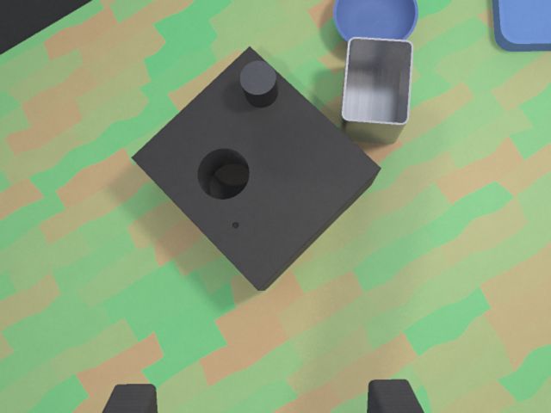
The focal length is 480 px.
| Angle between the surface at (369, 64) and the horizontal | 88 degrees |
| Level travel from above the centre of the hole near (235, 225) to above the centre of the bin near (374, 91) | 18.2 cm |
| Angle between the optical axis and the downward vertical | 11 degrees |
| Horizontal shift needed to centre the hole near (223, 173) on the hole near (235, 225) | 4.6 cm |
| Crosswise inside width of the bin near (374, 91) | 5.5 cm |
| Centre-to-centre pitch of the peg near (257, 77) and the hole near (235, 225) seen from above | 12.1 cm |
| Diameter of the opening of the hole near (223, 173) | 4.6 cm |
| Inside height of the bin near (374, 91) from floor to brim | 5.6 cm |
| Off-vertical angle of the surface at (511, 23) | 90 degrees |
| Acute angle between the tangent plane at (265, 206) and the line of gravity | 90 degrees |
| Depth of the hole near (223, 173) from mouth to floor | 5.3 cm |
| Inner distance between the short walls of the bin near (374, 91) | 7.7 cm |
